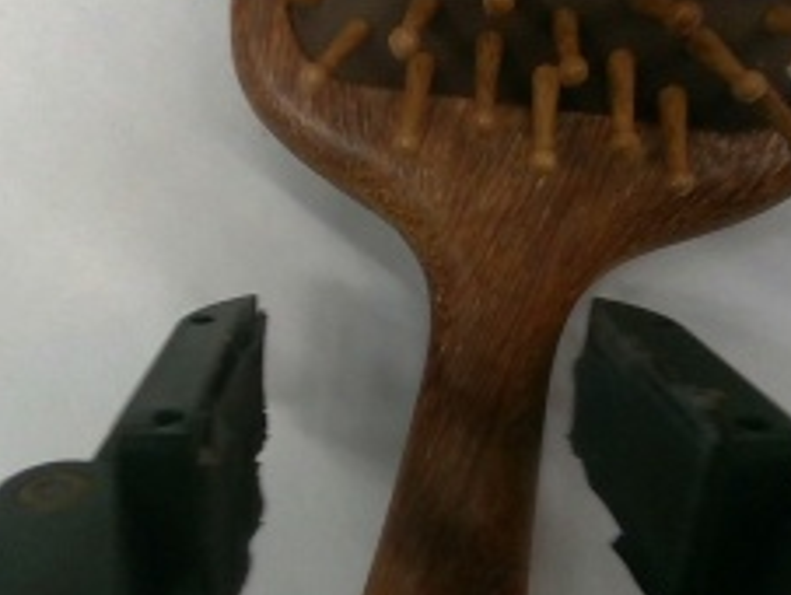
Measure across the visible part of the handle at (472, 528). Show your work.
Actual size: about 1.7 cm
Edges: (389, 507), (531, 543)
Size in the image = sqrt((531 - 389)^2 + (543 - 507)^2) = 146 px
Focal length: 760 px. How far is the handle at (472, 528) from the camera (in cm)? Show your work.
Distance = focal length * actual size / size in the image = 760 * 1.7 / 146 = 8.8 cm
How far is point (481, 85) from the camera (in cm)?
7.3
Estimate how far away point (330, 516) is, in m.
0.120
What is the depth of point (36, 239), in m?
0.117
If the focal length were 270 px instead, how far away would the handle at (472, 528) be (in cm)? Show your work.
Distance = focal length * actual size / size in the image = 270 * 1.7 / 146 = 3.1 cm
